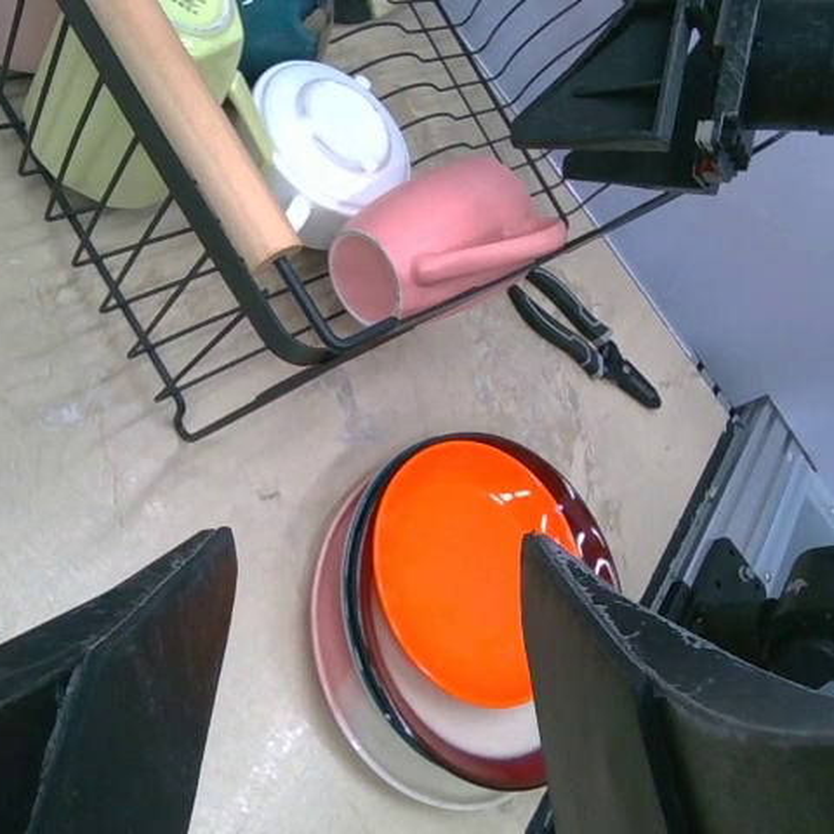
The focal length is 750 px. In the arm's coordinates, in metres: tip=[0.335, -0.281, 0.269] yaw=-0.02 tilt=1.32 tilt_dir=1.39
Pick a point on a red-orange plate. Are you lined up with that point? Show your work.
Red-orange plate: at (466, 499)
Where the gripper would land if lowered straight down: (88, 666)
Error right in the picture: about 0.189 m
Error up in the picture: about 0.106 m
Picture right, in the arm's axes = (cos(yaw), sin(yaw)) = (cos(-0.02), sin(-0.02)) = (1.000, -0.020)
Picture up, in the arm's axes = (-sin(yaw), cos(yaw)) = (0.020, 1.000)
Move = error right * picture right + error up * picture up = 0.189 * (1.000, -0.020) + 0.106 * (0.020, 1.000) = (0.191, 0.102) m
New position = tip + move = (0.335, -0.281) + (0.191, 0.102) = (0.526, -0.179) m
Distance to move = sqrt(0.191^2 + 0.102^2) = 0.217 m
Lined up (within 0.02 m)? 0.217 >= 0.02, so no
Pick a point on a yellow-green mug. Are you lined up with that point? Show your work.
Yellow-green mug: at (98, 152)
Where the gripper would land if lowered straight down: (88, 666)
Error right in the picture: about -0.052 m
Error up in the picture: about 0.212 m
Picture right, in the arm's axes = (cos(yaw), sin(yaw)) = (cos(-0.02), sin(-0.02)) = (1.000, -0.020)
Picture up, in the arm's axes = (-sin(yaw), cos(yaw)) = (0.020, 1.000)
Move = error right * picture right + error up * picture up = -0.052 * (1.000, -0.020) + 0.212 * (0.020, 1.000) = (-0.048, 0.213) m
New position = tip + move = (0.335, -0.281) + (-0.048, 0.213) = (0.287, -0.068) m
Distance to move = sqrt((-0.048)^2 + 0.213^2) = 0.218 m
Lined up (within 0.02 m)? 0.218 >= 0.02, so no
